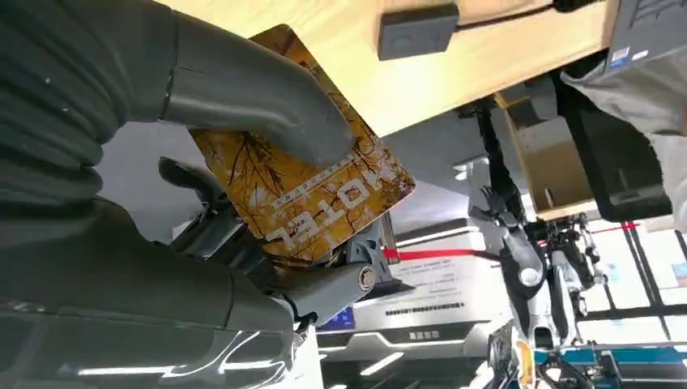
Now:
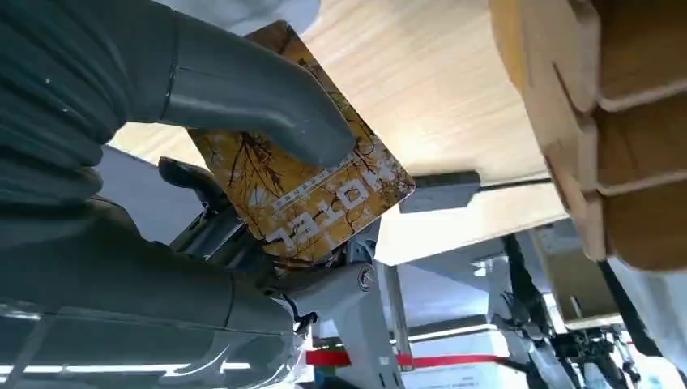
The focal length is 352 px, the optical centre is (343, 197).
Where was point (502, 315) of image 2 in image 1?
[481, 207]
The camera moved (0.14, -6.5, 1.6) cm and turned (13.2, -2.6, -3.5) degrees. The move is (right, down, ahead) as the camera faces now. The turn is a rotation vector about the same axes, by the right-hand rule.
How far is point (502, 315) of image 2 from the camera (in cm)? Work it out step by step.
In image 1: (481, 207)
Lens distortion: small
With the camera's turn undone = (481, 207) rotated by (-13.2, 2.6, 3.5) degrees = (502, 301)
Disparity in y = 301 − 315 = -14 px
Pixels from centre = 301 − 197 = 104 px
Depth = (focal length × move down − pixels from centre × move ahead) ÷ disparity = (352 × (-6.5) − 104 × 1.6) ÷ (-14) = (-2288 − 166.4) ÷ (-14) = -2454.4 ÷ (-14) = 175.3 cm
